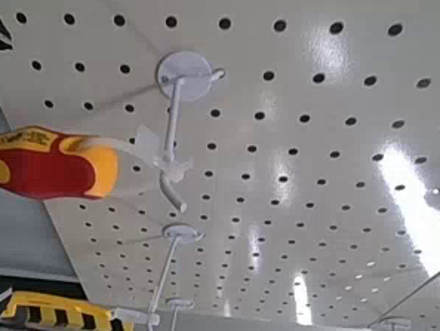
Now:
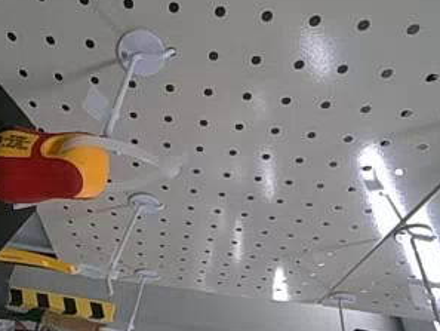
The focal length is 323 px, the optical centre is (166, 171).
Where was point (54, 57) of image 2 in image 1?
[83, 85]
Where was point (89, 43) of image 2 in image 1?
[124, 69]
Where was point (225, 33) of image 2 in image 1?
[283, 50]
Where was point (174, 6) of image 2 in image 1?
[225, 23]
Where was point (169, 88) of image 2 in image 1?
[215, 113]
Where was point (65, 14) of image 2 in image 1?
[98, 37]
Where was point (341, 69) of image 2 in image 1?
[422, 83]
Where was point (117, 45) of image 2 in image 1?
[157, 69]
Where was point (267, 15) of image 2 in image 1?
[336, 27]
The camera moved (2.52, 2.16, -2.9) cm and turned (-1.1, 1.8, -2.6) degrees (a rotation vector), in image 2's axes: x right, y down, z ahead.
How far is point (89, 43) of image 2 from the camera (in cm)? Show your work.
In image 1: (124, 69)
Lens distortion: small
Corrected for the turn = (124, 69) rotated by (1.1, -1.8, 2.6) degrees = (118, 60)
Shift in x = 118 - 89 = 29 px
Pixels from centre = 118 - 166 = -48 px
Depth = (focal length * move right - pixels from centre * move ahead) / shift = (323 * 2.52 - (-48) * (-2.9)) / 29 = (813.96 - 139.2) / 29 = 674.76 / 29 = 23.3 cm
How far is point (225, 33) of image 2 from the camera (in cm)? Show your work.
In image 1: (283, 50)
Lens distortion: small
Corrected for the turn = (283, 50) rotated by (1.1, -1.8, 2.6) degrees = (278, 49)
Shift in x = 278 - 225 = 53 px
Pixels from centre = 278 - 166 = 112 px
Depth = (focal length * move right - pixels from centre * move ahead) / shift = (323 * 2.52 - 112 * (-2.9)) / 53 = (813.96 - (-324.8)) / 53 = 1138.76 / 53 = 21.5 cm
